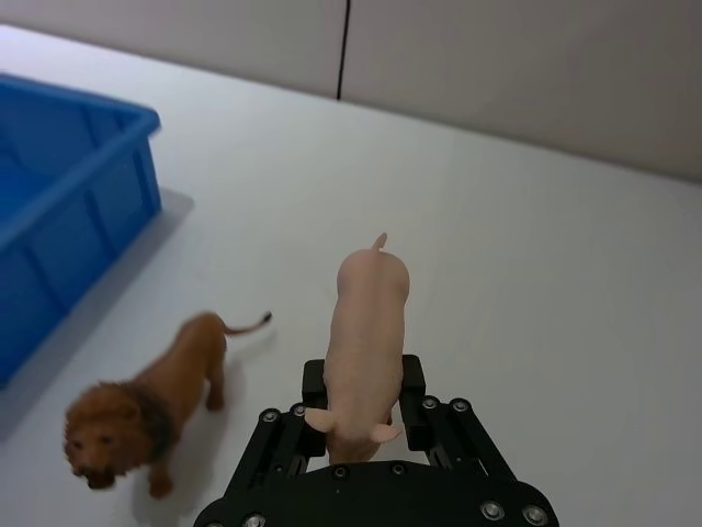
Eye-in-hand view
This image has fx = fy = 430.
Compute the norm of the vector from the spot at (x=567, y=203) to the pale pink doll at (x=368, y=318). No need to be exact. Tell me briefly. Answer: Looks like 302 mm.
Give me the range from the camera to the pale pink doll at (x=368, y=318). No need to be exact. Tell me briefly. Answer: Roughly 161 mm from the viewpoint.
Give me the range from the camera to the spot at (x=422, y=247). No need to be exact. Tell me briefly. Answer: That's 320 mm.
